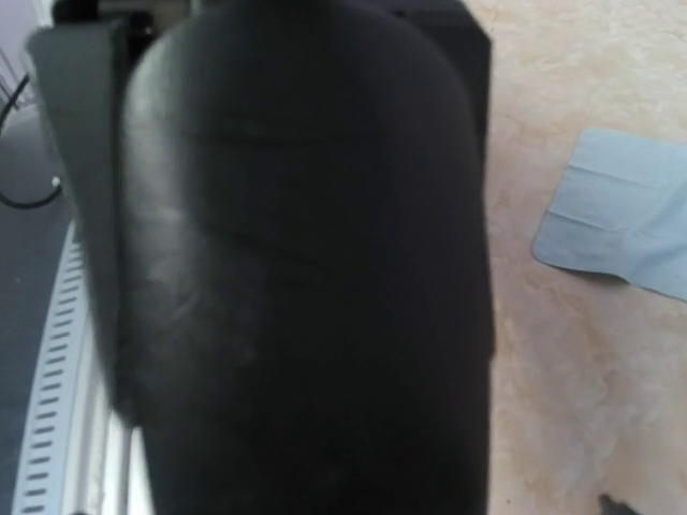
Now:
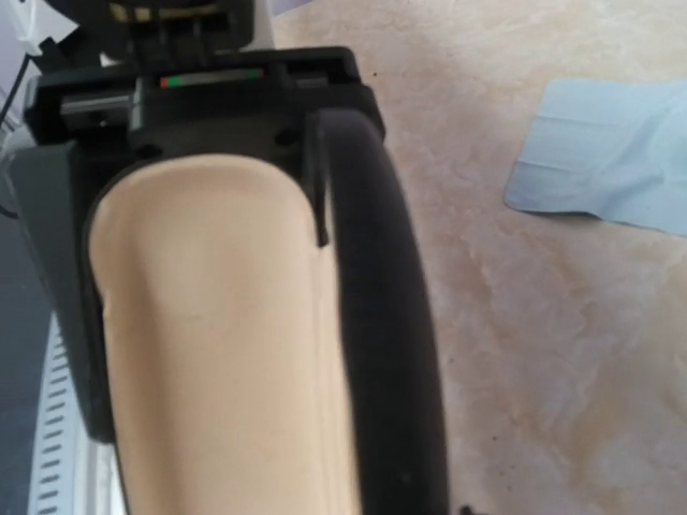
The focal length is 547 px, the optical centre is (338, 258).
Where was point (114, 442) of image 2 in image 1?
moved
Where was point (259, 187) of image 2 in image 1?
moved
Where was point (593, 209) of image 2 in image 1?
[622, 273]
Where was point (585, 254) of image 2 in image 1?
[611, 319]
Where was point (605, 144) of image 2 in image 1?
[638, 204]
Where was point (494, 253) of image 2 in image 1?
[519, 307]
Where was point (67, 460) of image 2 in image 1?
[56, 476]
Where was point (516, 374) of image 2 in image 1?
[535, 438]
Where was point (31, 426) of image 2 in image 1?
[19, 434]
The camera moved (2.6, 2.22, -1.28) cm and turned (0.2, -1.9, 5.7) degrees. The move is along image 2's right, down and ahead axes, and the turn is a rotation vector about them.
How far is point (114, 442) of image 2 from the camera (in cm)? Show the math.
Same point in image 1: it moved, so can't triangulate
Depth by eye ≈ 12.8 cm
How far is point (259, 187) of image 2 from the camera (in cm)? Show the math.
Same point in image 1: it moved, so can't triangulate
Depth by eye ≈ 12.6 cm
